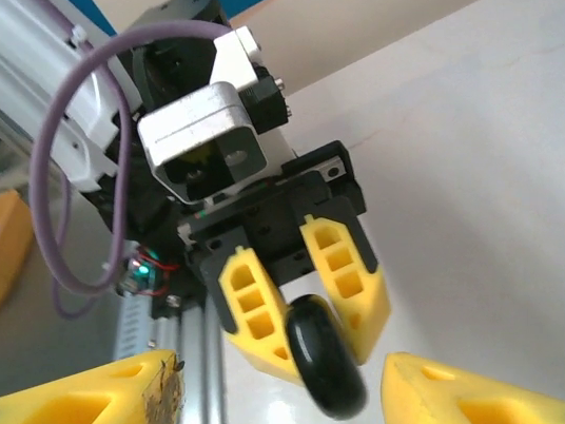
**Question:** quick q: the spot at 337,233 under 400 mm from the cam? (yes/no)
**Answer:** yes

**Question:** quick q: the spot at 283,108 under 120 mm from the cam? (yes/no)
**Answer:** no

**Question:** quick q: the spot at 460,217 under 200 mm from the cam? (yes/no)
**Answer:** no

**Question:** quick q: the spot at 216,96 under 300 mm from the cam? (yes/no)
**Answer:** yes

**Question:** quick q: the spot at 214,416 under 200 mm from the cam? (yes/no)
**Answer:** no

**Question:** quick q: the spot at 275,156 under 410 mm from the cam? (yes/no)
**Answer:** yes

